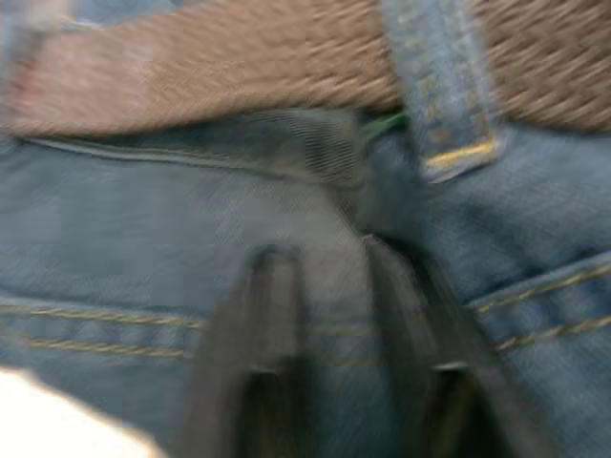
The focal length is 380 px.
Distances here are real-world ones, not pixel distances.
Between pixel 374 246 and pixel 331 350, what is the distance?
0.083 feet

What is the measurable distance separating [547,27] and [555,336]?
0.059 m

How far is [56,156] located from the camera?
0.116 metres

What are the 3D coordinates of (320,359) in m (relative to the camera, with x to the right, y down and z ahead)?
(0.004, 0.030, 0.083)

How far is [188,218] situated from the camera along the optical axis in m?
0.103

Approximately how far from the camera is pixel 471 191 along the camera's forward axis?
0.241ft

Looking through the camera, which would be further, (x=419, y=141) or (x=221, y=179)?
(x=221, y=179)

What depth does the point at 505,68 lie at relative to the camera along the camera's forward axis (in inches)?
2.79

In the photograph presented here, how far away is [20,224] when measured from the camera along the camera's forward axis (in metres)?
0.109

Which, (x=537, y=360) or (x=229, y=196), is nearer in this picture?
(x=537, y=360)

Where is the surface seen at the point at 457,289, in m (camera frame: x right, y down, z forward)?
(0.031, 0.013, 0.074)

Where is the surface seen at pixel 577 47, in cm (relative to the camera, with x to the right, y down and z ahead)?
(5.2, -3.4, 7.0)

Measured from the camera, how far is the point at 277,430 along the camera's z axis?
0.197 feet

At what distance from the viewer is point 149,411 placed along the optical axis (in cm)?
9.0

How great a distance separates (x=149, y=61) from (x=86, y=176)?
0.130ft

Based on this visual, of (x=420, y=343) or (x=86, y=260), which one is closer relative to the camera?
(x=420, y=343)

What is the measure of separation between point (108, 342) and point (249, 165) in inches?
2.35

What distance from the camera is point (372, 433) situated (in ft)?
0.259

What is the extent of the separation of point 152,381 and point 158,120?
69 mm

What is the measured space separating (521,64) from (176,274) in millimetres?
92

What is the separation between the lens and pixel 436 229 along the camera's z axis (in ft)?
0.256
